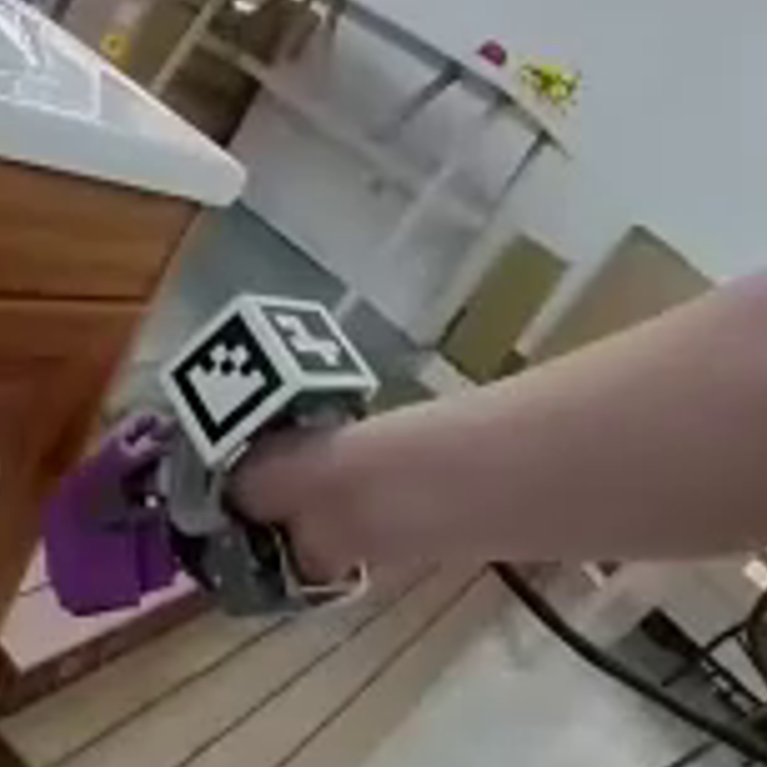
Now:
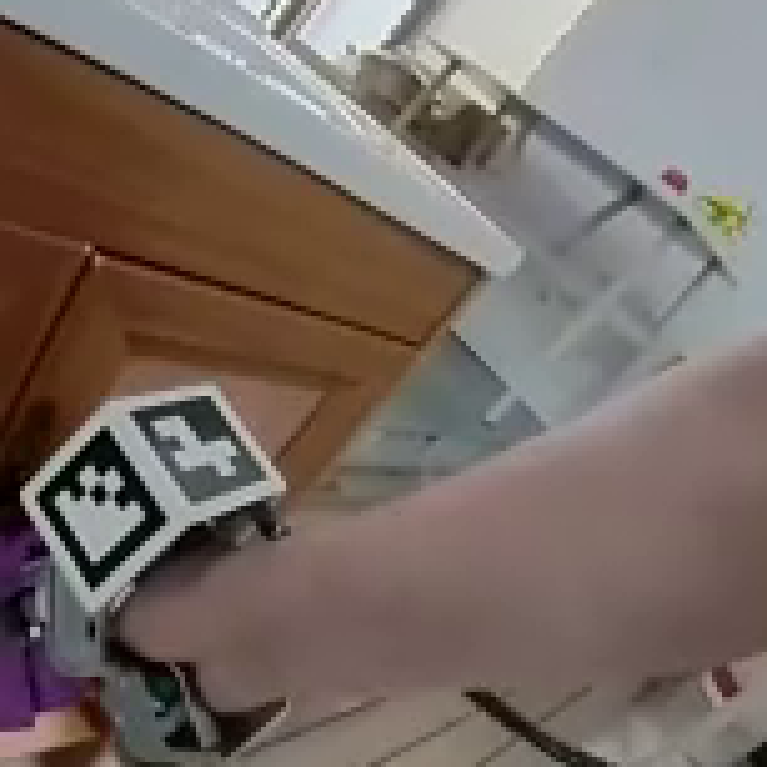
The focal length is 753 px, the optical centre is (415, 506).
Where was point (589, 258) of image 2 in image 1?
[415, 143]
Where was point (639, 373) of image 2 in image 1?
[487, 264]
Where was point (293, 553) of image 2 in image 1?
moved
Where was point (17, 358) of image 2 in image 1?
out of view
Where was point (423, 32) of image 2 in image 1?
out of view
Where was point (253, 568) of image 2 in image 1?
moved
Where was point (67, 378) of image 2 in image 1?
out of view
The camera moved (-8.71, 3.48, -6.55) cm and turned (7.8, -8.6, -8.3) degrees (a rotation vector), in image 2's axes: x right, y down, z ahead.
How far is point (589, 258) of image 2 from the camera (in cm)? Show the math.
In image 1: (415, 143)
Lens distortion: too large to triangulate
Depth ≈ 233.3 cm
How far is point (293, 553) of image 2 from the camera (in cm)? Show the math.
In image 1: it moved, so can't triangulate
Depth ≈ 30.1 cm
